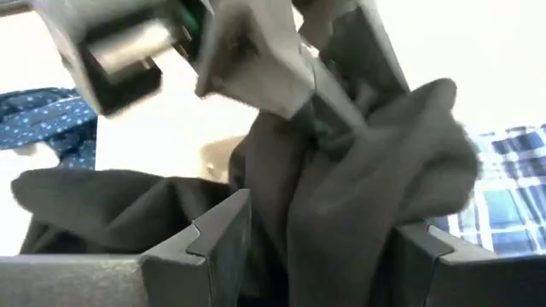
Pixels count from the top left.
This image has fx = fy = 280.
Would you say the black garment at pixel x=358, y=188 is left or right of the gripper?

Looks like right.

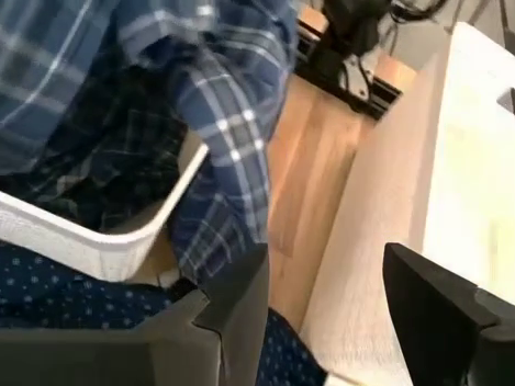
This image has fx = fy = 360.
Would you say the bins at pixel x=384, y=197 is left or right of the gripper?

Looks like right.

